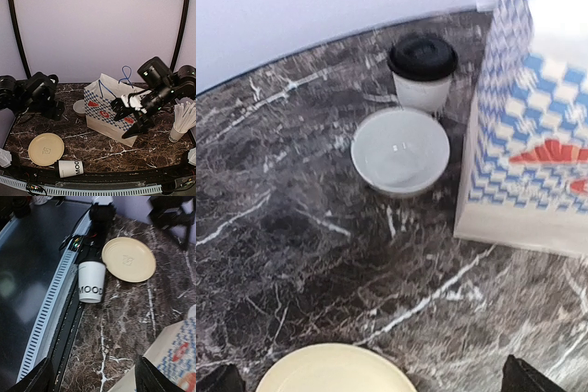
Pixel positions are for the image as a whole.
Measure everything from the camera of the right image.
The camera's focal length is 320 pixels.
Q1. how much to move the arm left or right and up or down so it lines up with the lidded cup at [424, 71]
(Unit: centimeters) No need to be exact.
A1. right by 6, up by 10

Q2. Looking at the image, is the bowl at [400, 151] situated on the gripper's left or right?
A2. right

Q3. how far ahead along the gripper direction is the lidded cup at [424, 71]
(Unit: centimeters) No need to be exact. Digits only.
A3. 32

